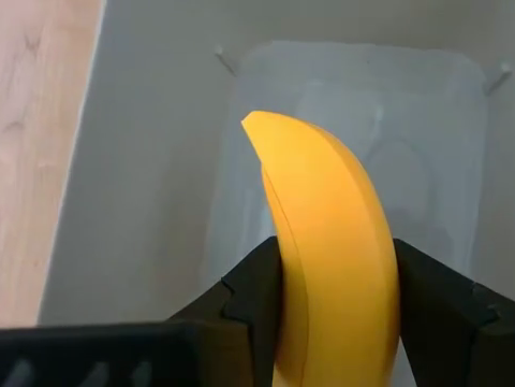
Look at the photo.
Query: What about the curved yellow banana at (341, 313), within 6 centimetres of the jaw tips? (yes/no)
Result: Yes.
